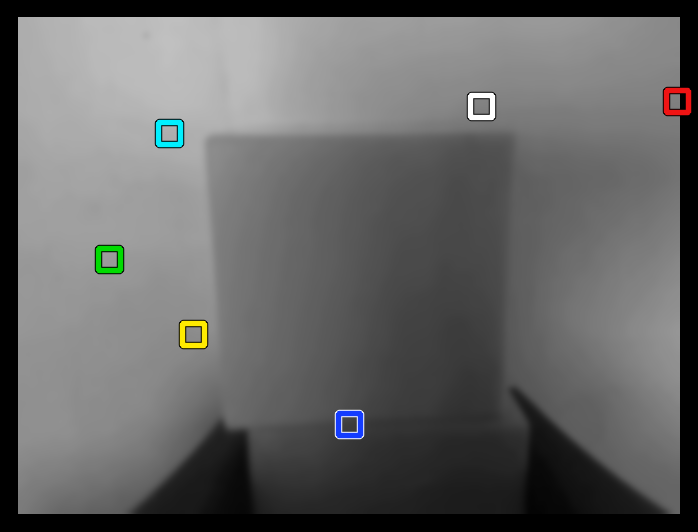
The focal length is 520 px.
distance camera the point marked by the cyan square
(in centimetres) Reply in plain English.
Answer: Roughly 11.0 centimetres from the viewpoint.
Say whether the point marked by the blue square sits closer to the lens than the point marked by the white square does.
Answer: yes
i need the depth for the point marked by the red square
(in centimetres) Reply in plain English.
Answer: Around 11.2 centimetres.
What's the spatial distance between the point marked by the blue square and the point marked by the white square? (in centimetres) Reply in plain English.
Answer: Roughly 6.9 centimetres.
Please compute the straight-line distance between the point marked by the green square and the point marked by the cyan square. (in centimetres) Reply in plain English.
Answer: It comes to 3.1 centimetres.
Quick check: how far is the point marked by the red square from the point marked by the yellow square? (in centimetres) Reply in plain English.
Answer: They're about 11.7 centimetres apart.
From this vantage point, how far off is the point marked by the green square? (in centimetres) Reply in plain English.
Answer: Looks like 11.4 centimetres.
